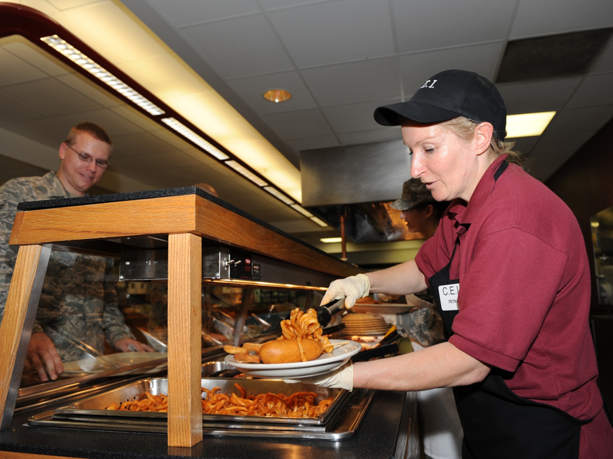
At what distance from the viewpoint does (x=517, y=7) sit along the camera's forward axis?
279 cm

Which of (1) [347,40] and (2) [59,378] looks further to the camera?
(1) [347,40]

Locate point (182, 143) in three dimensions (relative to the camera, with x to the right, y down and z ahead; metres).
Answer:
(-1.69, -1.17, 5.74)

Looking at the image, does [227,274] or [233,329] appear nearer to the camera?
[227,274]

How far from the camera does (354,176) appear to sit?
4925mm

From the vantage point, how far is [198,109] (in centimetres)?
465

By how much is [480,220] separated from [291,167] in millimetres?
5799

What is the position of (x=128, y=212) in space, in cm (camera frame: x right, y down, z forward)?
(-43, -4, 102)

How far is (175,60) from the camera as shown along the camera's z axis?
145 inches

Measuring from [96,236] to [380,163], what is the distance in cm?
417

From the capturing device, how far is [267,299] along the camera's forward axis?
3.65 metres

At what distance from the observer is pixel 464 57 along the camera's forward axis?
3.39 meters

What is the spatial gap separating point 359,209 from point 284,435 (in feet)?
15.0

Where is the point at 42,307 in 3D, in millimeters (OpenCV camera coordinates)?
(-1078, 319, 1727)

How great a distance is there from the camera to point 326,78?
3.69 metres

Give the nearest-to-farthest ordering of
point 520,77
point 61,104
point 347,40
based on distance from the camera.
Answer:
point 347,40 → point 520,77 → point 61,104

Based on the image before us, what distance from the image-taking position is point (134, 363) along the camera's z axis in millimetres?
1895

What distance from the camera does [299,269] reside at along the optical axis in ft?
6.80

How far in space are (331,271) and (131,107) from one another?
3.25 meters

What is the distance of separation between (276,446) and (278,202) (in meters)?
8.40

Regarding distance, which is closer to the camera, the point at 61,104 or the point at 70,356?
the point at 70,356

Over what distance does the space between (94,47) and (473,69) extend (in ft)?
10.4

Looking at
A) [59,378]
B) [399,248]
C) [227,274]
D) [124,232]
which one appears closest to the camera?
[124,232]
